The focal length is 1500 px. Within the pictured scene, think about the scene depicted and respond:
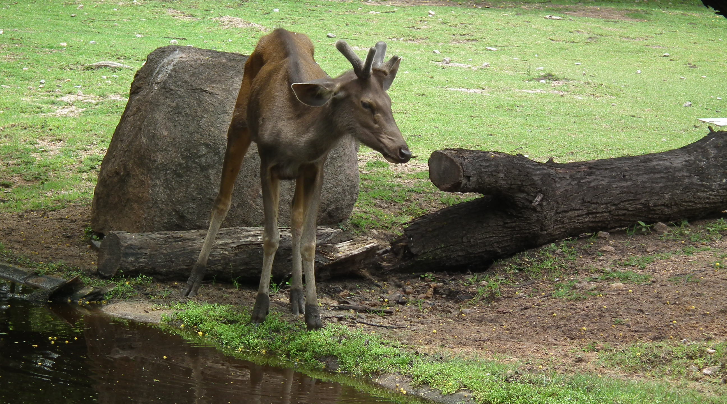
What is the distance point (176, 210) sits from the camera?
15.1 m

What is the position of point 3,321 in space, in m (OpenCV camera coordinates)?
(-2.67, 0.88, 11.12)

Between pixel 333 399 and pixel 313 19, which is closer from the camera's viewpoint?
pixel 333 399

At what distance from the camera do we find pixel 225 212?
1380cm

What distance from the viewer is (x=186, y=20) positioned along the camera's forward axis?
134ft

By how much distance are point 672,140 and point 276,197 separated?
16.0 metres

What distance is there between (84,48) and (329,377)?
2420 centimetres

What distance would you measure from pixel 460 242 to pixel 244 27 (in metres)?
26.7

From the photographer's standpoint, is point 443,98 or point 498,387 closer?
point 498,387

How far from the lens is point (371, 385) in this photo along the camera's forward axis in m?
9.91

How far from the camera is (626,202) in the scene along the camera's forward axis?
603 inches

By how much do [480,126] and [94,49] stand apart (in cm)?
995

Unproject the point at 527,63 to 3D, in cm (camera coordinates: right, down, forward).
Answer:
(432, -365, 3956)

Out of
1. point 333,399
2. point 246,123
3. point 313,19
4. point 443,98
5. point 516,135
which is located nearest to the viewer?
point 333,399

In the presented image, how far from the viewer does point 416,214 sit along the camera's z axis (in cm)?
1812

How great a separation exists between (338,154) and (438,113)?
43.4 ft

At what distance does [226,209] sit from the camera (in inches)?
545

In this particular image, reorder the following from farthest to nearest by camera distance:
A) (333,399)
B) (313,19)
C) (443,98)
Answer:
(313,19) → (443,98) → (333,399)

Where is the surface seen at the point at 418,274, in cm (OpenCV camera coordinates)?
(55, 72, 1486)

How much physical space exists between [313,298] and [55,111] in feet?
46.6

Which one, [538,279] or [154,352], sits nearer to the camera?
[154,352]

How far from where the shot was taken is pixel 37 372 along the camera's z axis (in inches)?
361

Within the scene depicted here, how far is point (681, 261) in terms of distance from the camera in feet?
44.8
